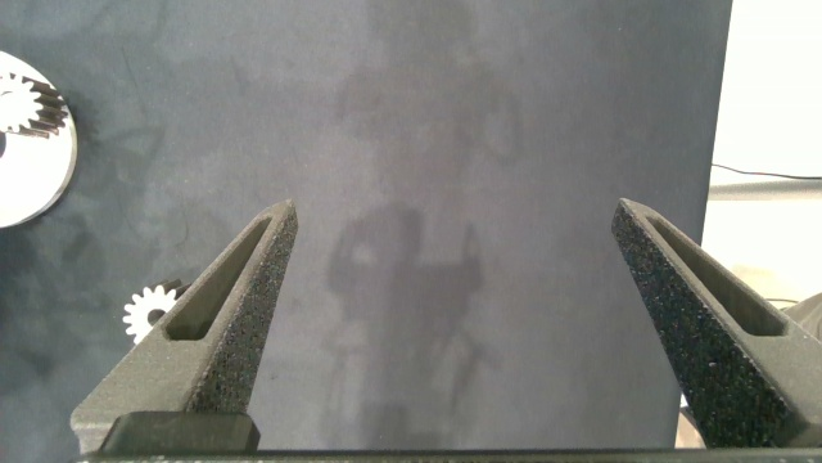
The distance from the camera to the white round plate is 13 inches.
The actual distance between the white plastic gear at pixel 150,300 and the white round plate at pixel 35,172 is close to 5 inches.
